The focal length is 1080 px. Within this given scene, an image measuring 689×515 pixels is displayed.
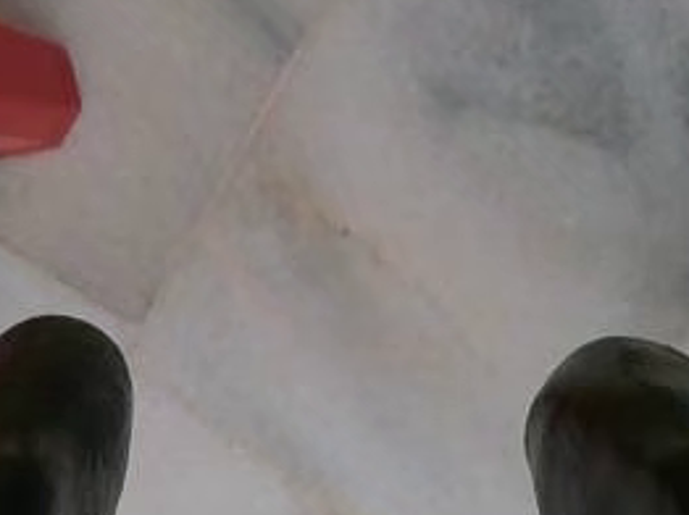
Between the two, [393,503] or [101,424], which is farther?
[393,503]

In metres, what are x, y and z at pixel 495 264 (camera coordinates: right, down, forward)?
(0.085, 0.005, 0.616)

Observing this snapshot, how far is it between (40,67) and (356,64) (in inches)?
7.20

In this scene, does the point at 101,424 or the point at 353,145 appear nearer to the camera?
the point at 101,424

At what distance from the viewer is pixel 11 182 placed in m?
0.66

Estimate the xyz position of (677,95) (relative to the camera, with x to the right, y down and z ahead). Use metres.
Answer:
(0.178, -0.086, 0.593)

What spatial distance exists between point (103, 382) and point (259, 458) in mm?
569

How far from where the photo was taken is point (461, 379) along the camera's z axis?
2.051 feet

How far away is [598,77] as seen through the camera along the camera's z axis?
1.961 ft

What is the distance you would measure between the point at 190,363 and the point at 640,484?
588 millimetres

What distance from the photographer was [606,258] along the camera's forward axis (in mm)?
607

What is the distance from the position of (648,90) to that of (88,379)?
1.792 ft

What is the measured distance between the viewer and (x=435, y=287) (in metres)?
0.62

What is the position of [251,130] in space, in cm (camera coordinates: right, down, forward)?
(-5.6, -7.5, 63.0)

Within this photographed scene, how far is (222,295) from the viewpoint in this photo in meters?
0.64

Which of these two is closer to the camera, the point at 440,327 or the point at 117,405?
the point at 117,405

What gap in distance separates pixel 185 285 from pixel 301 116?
12.4 centimetres

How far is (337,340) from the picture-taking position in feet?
2.08

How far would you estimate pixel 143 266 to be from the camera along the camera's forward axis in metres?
0.65

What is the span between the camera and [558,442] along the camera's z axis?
0.10 m

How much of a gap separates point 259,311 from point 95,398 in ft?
1.81
